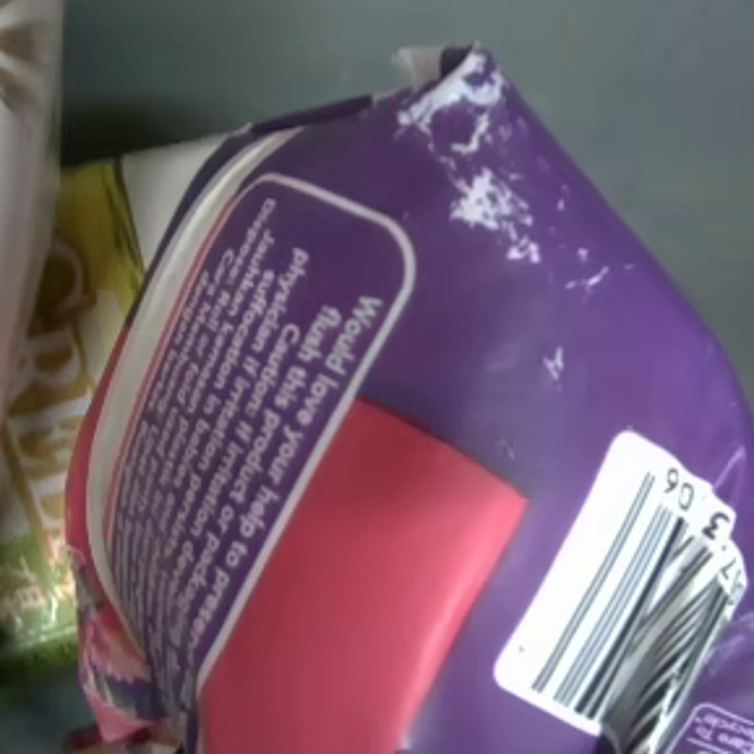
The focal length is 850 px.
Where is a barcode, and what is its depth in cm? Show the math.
Position in the image: (640, 590)
Edges: (573, 723), (700, 480)
Apparent span = √((700 − 573)² + (723 − 480)²) = 274 px
Actual span ≈ 2.2 cm
Distance = focal length × actual span ÷ apparent span = 850 × 2.2 ÷ 274 = 6.8 cm
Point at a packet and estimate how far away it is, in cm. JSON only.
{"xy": [421, 507], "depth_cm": 6.2}
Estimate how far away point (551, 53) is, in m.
0.143
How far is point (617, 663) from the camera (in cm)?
6.6
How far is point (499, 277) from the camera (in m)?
0.063
